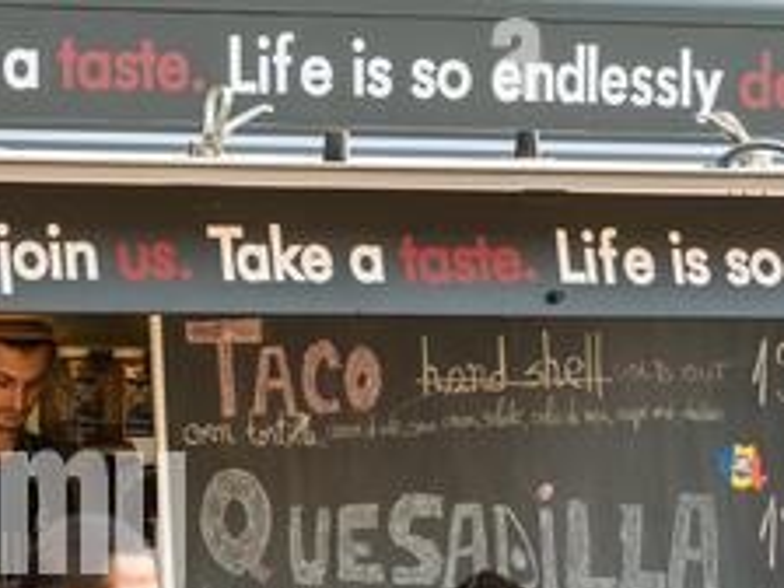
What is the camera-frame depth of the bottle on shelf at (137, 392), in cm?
1675.1
